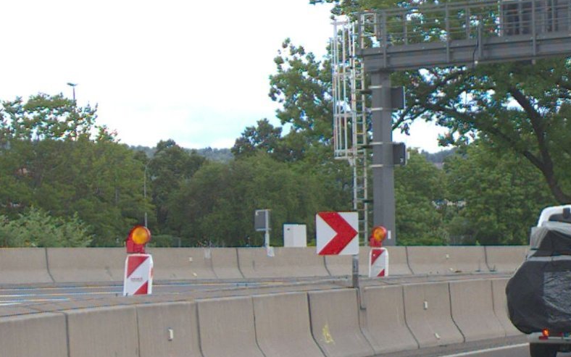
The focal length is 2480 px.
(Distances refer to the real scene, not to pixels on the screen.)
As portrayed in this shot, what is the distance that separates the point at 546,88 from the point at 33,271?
89.5 feet

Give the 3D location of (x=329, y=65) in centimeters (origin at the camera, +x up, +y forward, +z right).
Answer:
(350, 7745, 137)

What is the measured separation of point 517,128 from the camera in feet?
259

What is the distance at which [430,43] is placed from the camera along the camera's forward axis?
2963 inches

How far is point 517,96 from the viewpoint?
74755 mm

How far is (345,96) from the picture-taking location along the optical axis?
79.2 metres

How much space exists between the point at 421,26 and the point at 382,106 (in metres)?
4.94

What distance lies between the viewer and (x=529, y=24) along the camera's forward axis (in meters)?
62.8

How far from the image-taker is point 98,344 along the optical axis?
1972cm

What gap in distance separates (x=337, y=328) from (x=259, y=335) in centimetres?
289

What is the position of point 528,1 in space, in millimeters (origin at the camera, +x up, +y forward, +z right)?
(4391, 62361, 6090)

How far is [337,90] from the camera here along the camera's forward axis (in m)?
78.3

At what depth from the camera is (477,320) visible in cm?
3295

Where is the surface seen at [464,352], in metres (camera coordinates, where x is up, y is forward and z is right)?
(-2.10, 30.16, 2.18)

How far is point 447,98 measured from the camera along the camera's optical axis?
77850mm
